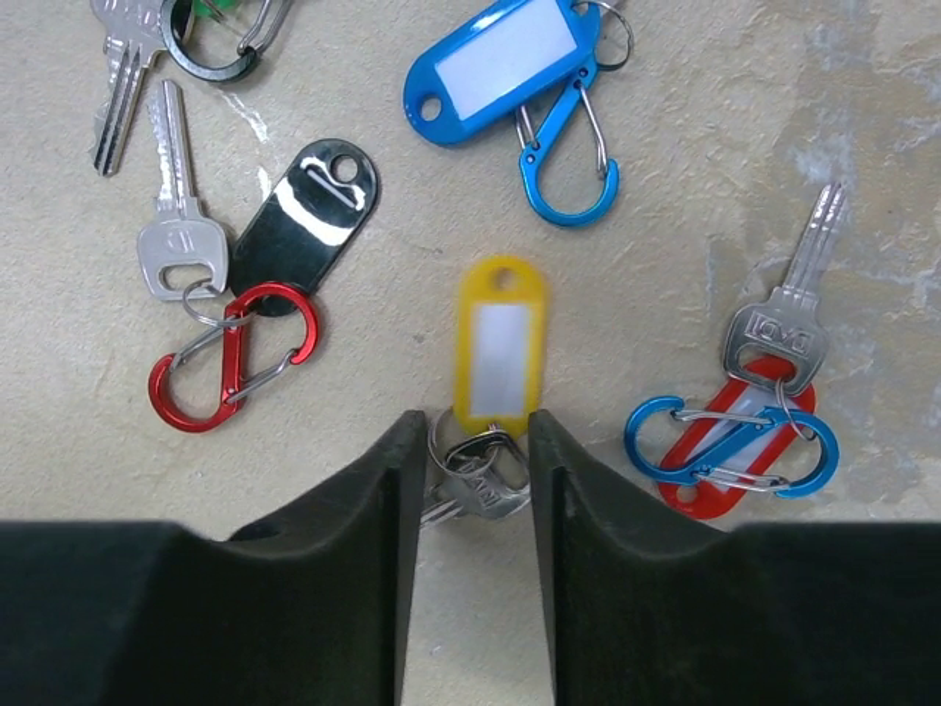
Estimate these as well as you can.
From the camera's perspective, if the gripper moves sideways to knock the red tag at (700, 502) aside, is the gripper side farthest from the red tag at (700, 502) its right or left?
left
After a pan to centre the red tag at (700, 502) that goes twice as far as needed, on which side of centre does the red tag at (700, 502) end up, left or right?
left
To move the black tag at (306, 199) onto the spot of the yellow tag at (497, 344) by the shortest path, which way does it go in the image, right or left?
right
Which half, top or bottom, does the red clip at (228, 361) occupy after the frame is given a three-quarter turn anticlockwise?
top
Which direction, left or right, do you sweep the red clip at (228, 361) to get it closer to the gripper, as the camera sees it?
right
